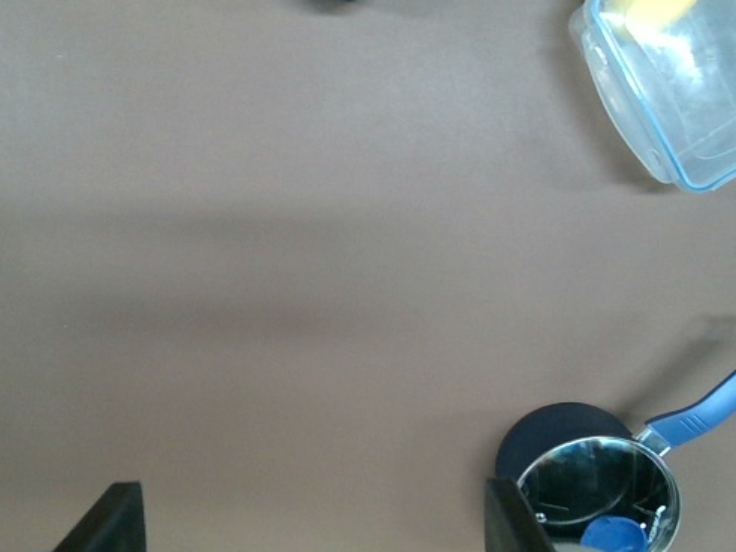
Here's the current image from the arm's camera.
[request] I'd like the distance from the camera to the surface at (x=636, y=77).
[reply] 510 mm
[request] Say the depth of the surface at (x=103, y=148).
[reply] 574 mm
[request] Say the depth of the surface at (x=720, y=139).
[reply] 530 mm
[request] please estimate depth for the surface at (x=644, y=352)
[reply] 625 mm
